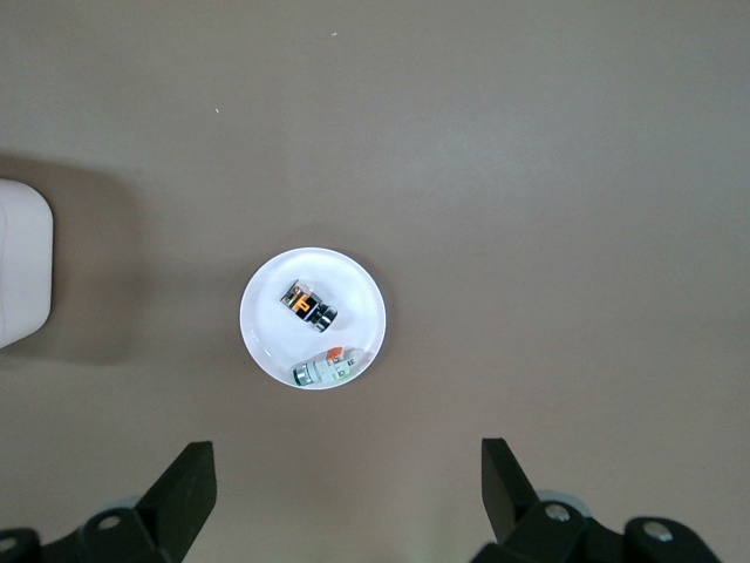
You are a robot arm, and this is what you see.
1. Would the gripper still be short of the small white plate near (279, 340) after advancing 60 centimeters in the direction it points? (yes/no)
no
2. Is the small white plate near (279, 340) left or right of the robot hand?
Left, I think.
